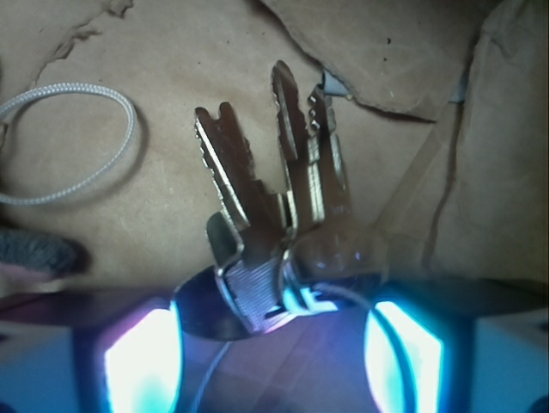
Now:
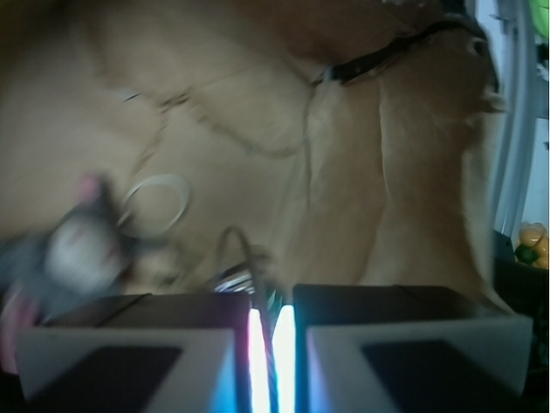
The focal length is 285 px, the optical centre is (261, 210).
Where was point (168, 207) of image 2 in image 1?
[86, 161]
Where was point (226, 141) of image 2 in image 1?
[273, 46]
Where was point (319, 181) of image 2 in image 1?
[476, 202]
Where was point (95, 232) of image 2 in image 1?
out of view
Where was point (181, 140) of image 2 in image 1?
[168, 17]
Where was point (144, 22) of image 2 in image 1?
out of view
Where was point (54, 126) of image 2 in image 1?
out of view
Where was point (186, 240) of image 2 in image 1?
[105, 255]
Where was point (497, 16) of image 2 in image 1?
out of view
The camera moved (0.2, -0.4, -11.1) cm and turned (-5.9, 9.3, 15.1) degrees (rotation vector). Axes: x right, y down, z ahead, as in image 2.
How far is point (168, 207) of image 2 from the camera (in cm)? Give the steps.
Same point in image 1: (86, 161)
Lens distortion: too large to triangulate
Depth by eye ≈ 16.8 cm
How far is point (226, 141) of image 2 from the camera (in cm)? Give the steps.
Same point in image 1: (273, 46)
Lens distortion: small
With the camera's turn undone = (273, 46) rotated by (5.9, -9.3, -15.1) degrees = (175, 10)
Disparity in y = 10 - 141 = -131 px
Pixels from centre = 10 - 210 = -200 px
Depth = (focal length × move down - pixels from centre × move ahead) / disparity = (285 × (-0.4) - (-200) × (-11.1)) / (-131) = (-114 - 2220) / (-131) = -2334 / (-131) = 17.8 cm
